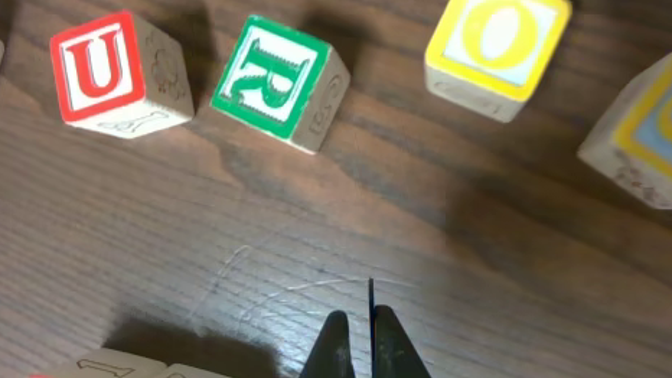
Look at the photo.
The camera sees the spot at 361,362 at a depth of 2.9 in.
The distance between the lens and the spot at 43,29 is 7.4 in.
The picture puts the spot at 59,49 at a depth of 5.9 in.
